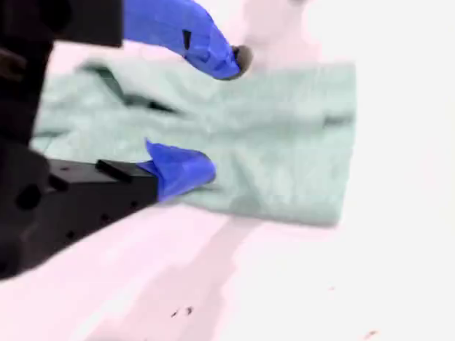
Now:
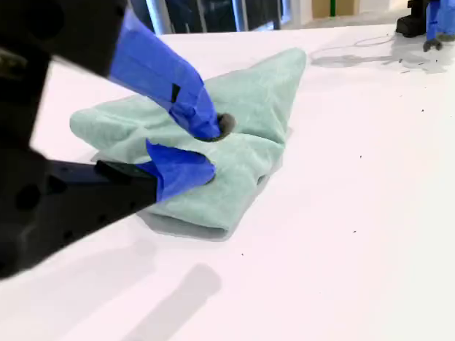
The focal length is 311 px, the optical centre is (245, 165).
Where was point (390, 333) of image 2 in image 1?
[218, 282]
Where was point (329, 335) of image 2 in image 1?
[178, 293]
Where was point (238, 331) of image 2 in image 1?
[114, 303]
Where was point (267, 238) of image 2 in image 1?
[138, 221]
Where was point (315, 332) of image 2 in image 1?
[169, 293]
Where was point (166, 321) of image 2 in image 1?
[59, 307]
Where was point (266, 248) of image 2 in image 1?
[137, 231]
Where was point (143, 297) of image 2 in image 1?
[38, 291]
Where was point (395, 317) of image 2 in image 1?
[224, 270]
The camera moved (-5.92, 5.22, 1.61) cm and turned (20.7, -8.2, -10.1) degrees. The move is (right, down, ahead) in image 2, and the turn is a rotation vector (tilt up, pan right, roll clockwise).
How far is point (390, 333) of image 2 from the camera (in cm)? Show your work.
Match in image 1: (218, 282)
Lens distortion: too large to triangulate
Depth by eye ~ 11.2 cm
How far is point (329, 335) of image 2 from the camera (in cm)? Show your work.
Match in image 1: (178, 293)
Lens distortion: too large to triangulate
Depth by eye ~ 11.4 cm
